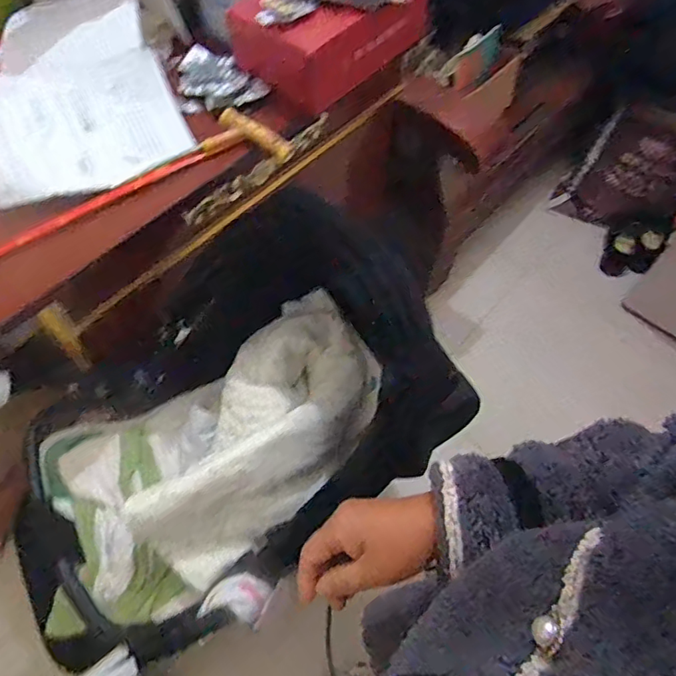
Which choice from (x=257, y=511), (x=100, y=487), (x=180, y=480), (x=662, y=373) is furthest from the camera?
(x=662, y=373)

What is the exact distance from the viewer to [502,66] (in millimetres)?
1167

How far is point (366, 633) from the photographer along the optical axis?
484 millimetres

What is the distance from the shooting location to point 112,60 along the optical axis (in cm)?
82.0

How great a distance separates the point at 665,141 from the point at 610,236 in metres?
0.28

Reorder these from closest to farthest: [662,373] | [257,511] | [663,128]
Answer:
[257,511] < [663,128] < [662,373]

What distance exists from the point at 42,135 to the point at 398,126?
2.434 feet

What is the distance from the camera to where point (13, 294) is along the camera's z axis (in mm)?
716

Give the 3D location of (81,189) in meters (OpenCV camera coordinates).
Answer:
(-0.375, -0.217, 0.768)

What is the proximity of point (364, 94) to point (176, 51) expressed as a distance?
41.8 centimetres

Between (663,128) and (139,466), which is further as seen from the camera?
(663,128)

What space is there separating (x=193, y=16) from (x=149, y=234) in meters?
0.41

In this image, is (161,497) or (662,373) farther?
(662,373)

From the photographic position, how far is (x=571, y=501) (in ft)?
1.16

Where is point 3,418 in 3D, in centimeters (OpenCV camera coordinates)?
(-75.3, 18.2, 118.0)

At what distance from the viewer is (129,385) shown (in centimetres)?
87.7

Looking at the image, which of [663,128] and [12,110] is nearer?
[12,110]

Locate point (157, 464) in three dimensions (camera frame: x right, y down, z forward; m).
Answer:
(-0.300, 0.210, 0.870)

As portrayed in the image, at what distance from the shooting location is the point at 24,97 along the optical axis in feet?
2.51

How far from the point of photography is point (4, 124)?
2.446 feet

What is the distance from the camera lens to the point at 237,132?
78.1 centimetres

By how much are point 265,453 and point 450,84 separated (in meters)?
0.91

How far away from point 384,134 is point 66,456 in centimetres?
94.0
